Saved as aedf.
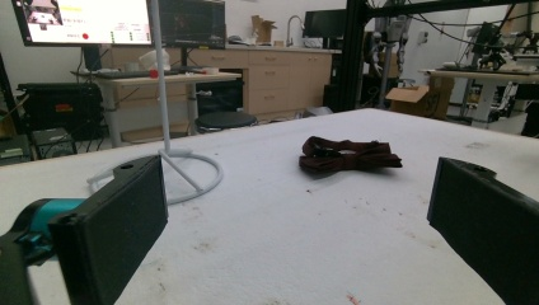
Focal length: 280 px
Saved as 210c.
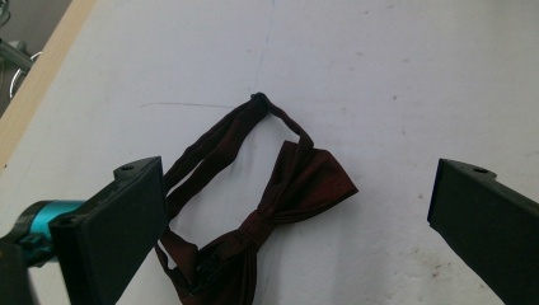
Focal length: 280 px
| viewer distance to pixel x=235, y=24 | 25cm. |
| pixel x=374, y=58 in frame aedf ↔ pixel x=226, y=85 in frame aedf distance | 196cm. |
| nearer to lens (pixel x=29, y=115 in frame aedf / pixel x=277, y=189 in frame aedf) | Pixel x=277, y=189 in frame aedf. |
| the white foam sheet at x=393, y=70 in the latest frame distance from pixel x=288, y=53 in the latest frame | 8cm. |
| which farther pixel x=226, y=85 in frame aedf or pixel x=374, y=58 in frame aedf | Pixel x=374, y=58 in frame aedf. |
